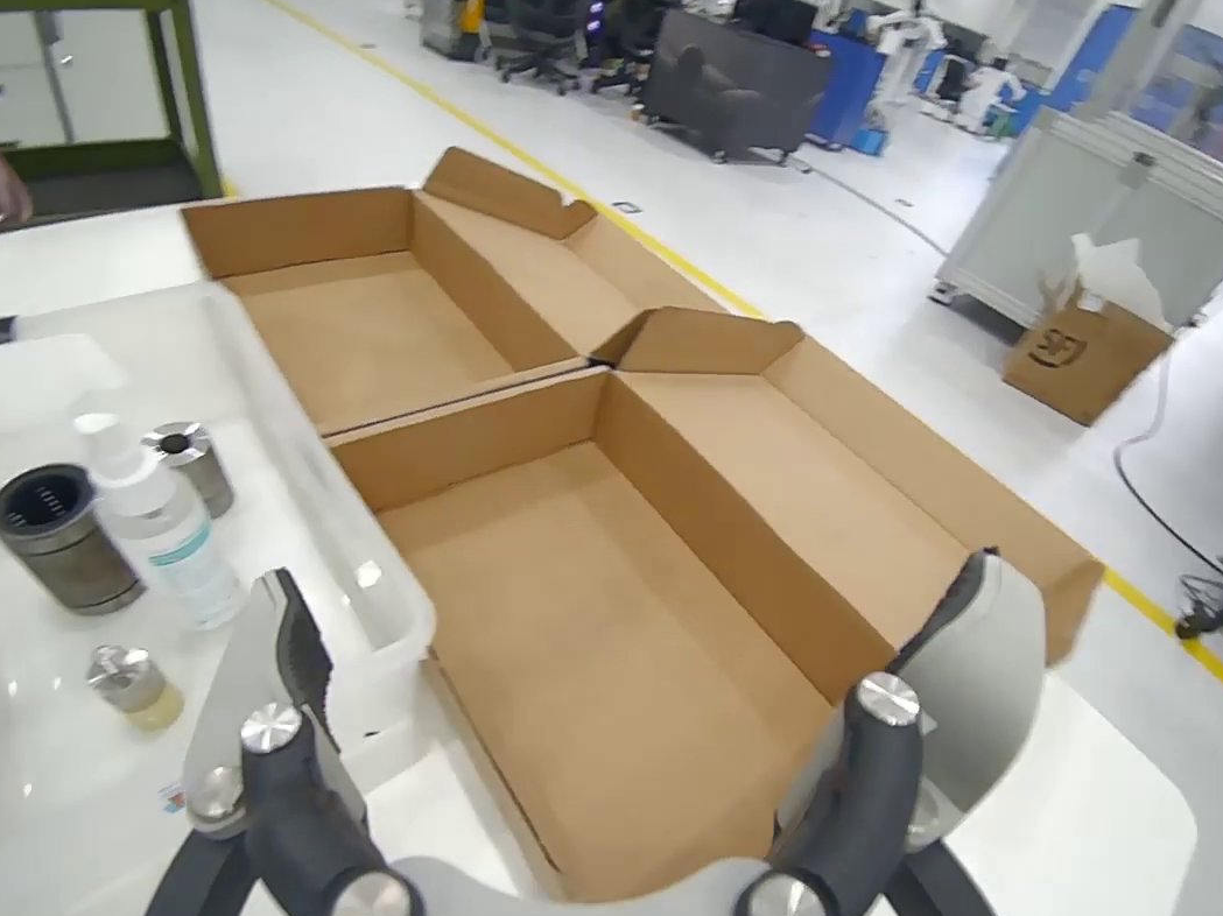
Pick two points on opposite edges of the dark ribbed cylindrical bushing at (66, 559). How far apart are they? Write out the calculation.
Actual span ≈ 8.1 cm
Edges: (23, 472), (94, 614)
Span in the image = √((94 - 23)² + (614 - 472)²) = 159 px
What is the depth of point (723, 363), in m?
0.492
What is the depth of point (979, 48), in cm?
515.6
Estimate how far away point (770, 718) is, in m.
0.337
